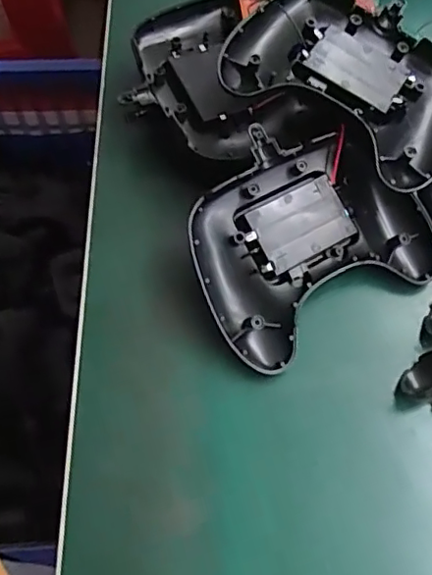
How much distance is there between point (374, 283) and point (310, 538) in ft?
0.407

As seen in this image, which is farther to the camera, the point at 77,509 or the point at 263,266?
the point at 263,266

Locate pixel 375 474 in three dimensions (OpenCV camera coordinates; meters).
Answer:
(0.071, 0.082, 0.268)

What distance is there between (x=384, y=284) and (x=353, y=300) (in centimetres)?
1.9

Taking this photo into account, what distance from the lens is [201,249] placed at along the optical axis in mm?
273

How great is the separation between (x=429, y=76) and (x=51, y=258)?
0.615 metres

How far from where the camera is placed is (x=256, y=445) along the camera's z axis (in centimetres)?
27.1

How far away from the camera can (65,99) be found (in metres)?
0.884

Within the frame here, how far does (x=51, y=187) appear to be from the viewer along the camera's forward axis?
0.852 metres

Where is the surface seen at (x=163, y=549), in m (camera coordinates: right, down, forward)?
(-0.022, 0.107, 0.252)

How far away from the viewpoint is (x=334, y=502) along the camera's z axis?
0.263 metres

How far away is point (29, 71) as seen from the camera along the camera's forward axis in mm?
843

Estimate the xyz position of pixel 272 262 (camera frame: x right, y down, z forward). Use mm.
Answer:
(28, -13, 284)

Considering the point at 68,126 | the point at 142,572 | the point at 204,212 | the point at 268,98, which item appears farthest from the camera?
the point at 68,126

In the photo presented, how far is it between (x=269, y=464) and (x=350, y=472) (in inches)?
1.41

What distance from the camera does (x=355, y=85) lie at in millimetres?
295

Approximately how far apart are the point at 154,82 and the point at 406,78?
13.7 cm

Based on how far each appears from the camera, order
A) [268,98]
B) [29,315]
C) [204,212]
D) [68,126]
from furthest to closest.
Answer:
[68,126]
[29,315]
[268,98]
[204,212]

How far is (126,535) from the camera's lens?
0.251 metres

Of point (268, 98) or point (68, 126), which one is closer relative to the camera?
point (268, 98)

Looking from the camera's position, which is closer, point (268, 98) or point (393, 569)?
point (393, 569)

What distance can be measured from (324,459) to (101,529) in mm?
100

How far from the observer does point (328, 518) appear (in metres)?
0.261
